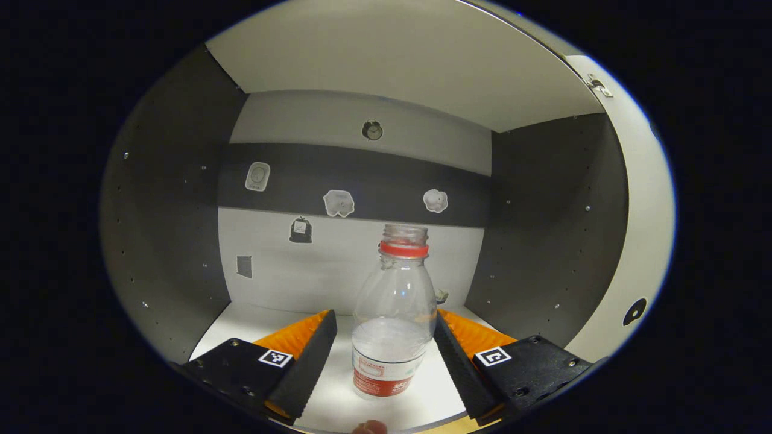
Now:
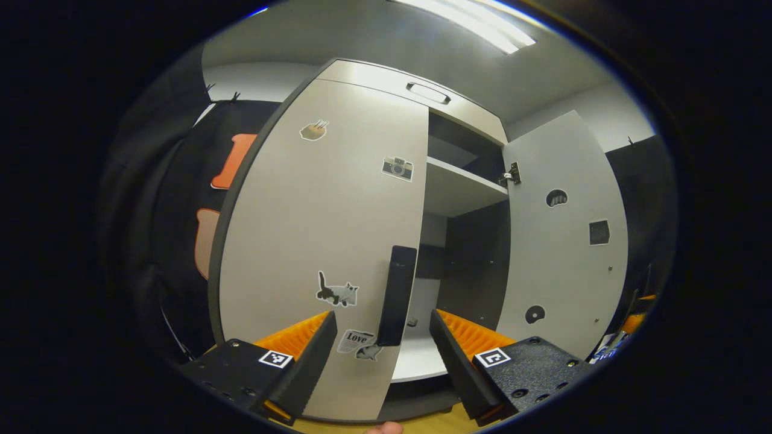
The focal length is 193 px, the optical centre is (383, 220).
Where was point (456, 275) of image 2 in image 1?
[514, 225]
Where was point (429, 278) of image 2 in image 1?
[466, 227]
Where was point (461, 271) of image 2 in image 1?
[524, 218]
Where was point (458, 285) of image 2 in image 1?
[518, 242]
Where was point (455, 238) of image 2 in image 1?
[510, 161]
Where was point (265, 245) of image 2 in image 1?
out of view
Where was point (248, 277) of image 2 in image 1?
out of view
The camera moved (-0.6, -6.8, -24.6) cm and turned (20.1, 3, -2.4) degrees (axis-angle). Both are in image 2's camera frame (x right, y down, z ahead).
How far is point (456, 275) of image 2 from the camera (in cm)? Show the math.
Same point in image 1: (514, 225)
Lens distortion: too large to triangulate
Depth by eye ≈ 50.7 cm
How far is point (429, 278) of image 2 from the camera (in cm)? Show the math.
Same point in image 1: (466, 227)
Lens distortion: too large to triangulate
Depth by eye ≈ 56.5 cm
